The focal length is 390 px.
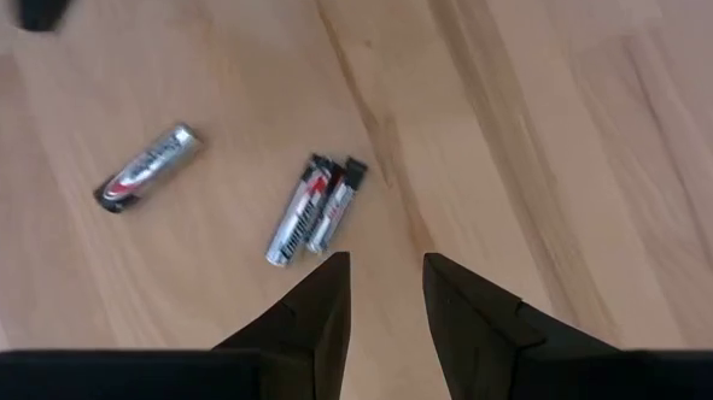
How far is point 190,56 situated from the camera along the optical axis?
0.180 metres

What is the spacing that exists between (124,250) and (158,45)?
96 millimetres

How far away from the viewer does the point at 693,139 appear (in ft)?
0.550

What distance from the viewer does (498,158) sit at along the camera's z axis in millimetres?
172

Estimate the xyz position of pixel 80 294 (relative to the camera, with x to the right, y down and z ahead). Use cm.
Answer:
(-12.7, 4.4, 17.8)

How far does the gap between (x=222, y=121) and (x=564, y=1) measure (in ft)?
0.533

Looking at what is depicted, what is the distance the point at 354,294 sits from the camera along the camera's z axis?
17.2 cm

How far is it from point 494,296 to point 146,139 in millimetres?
168

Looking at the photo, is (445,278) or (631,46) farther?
(631,46)

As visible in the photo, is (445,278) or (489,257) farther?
(489,257)

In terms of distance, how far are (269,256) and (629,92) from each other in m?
0.173

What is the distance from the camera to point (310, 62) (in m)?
0.177

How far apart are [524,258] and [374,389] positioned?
0.087 meters

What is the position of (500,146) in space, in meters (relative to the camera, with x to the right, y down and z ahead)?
(0.063, -0.024, 0.172)

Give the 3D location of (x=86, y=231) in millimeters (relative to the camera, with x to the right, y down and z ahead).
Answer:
(-125, 15, 179)

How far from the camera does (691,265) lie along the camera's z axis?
0.543 ft

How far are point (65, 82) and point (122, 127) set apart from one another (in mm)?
35

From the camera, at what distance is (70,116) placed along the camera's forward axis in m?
0.182

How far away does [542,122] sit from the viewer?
171mm

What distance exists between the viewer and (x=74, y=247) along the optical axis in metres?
0.179

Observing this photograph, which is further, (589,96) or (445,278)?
(589,96)
